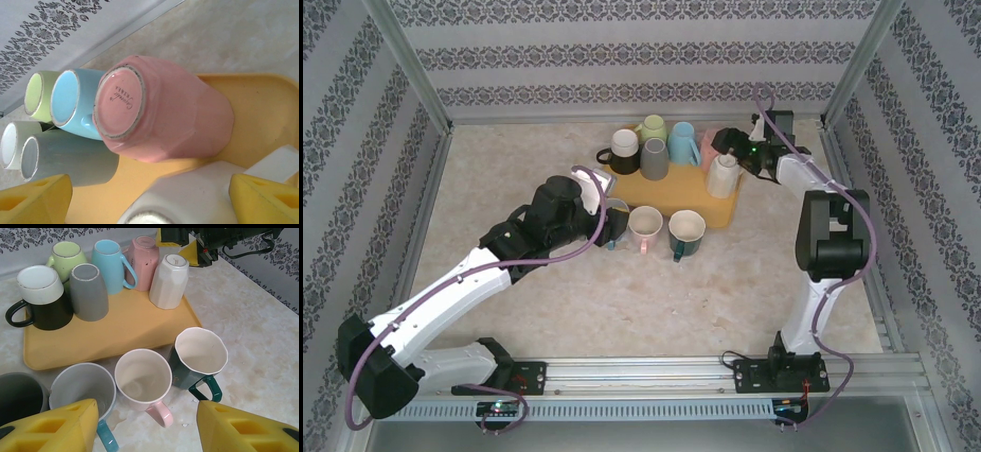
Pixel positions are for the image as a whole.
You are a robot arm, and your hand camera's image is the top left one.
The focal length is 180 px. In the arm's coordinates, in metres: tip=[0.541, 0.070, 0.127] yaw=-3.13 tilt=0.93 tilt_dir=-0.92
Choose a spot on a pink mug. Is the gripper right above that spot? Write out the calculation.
Pink mug: pixel (163, 112)
Spot straight below the gripper: (155, 182)
Offset right in the image ≈ 0.006 m
Offset up in the image ≈ 0.037 m
Image right, in the arm's axes = (cos(yaw), sin(yaw)) = (cos(-3.13), sin(-3.13)) = (-1.000, -0.012)
Image up, in the arm's axes = (-sin(yaw), cos(yaw)) = (0.012, -1.000)
Move = offset right · image right + offset up · image up = 0.006 · (-1.000, -0.012) + 0.037 · (0.012, -1.000) = (-0.006, -0.037) m
Target = tip + move = (0.541, 0.070) + (-0.006, -0.037) = (0.535, 0.033) m
Distance to move = √((-0.006)² + (-0.037)²) = 0.037 m
Lined up (within 0.02 m)? 0.037 ≥ 0.02, so no
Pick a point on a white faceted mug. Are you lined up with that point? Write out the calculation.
White faceted mug: pixel (201, 193)
Spot straight below the gripper: (155, 182)
Offset right in the image ≈ 0.021 m
Offset up in the image ≈ -0.005 m
Image right, in the arm's axes = (cos(yaw), sin(yaw)) = (cos(-3.13), sin(-3.13)) = (-1.000, -0.012)
Image up, in the arm's axes = (-sin(yaw), cos(yaw)) = (0.012, -1.000)
Move = offset right · image right + offset up · image up = 0.021 · (-1.000, -0.012) + (-0.005) · (0.012, -1.000) = (-0.021, 0.005) m
Target = tip + move = (0.541, 0.070) + (-0.021, 0.005) = (0.520, 0.075) m
Distance to move = √((-0.021)² + 0.005²) = 0.022 m
Lined up (within 0.02 m)? 0.022 ≥ 0.02, so no
